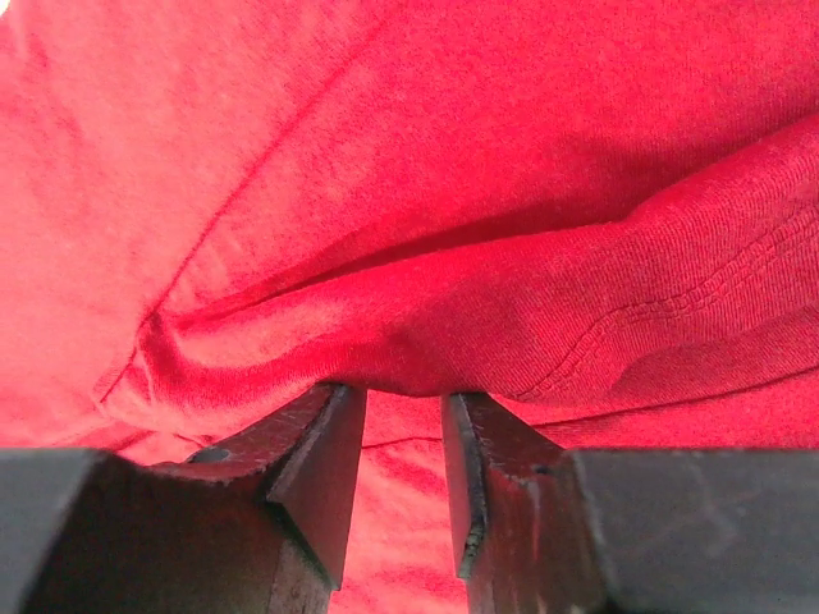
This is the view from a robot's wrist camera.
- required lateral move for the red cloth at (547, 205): right
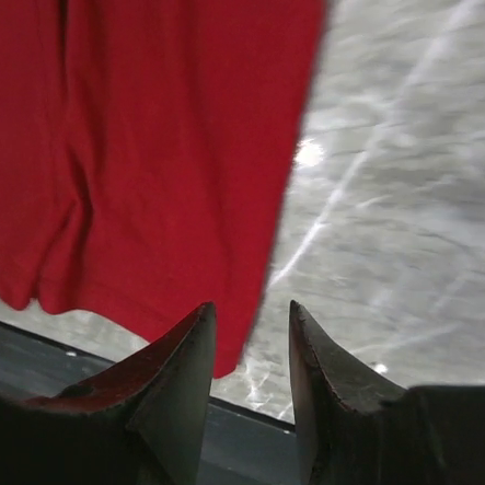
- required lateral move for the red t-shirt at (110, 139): left
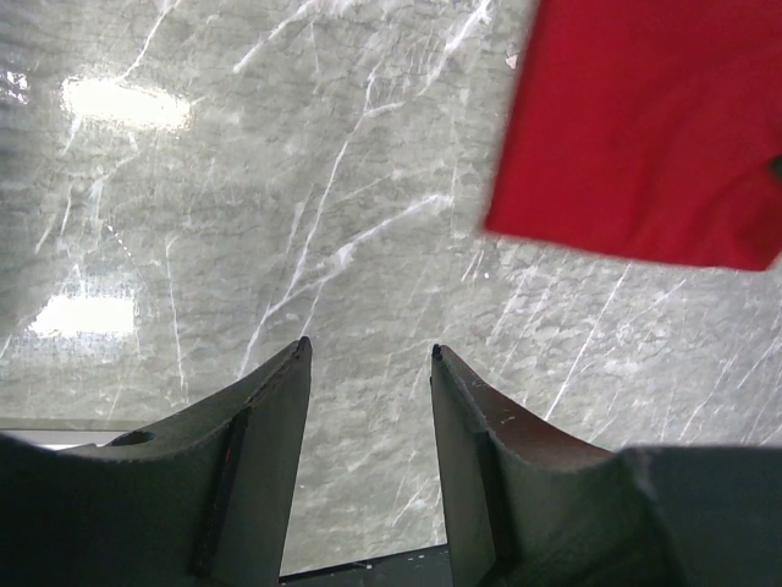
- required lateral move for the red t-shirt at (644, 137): right
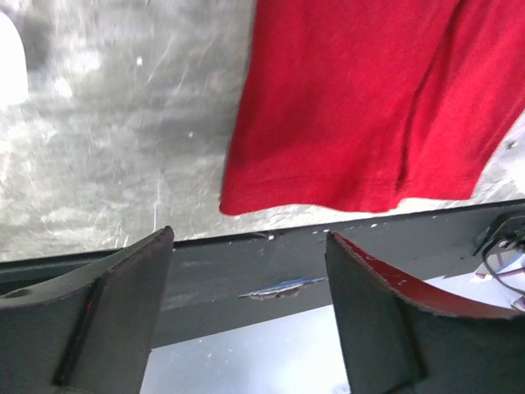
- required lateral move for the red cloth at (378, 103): right
